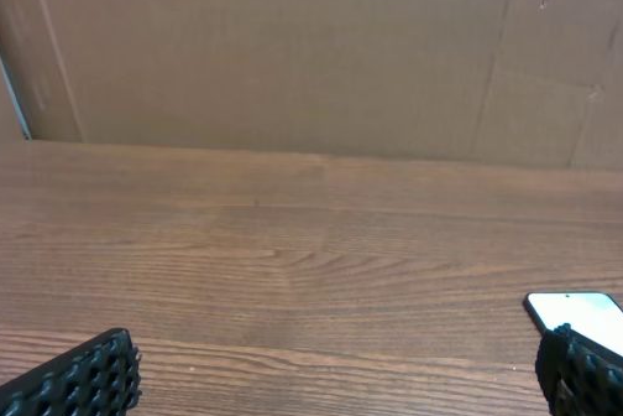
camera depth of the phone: 32.6 cm
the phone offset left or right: right: 21.7 cm
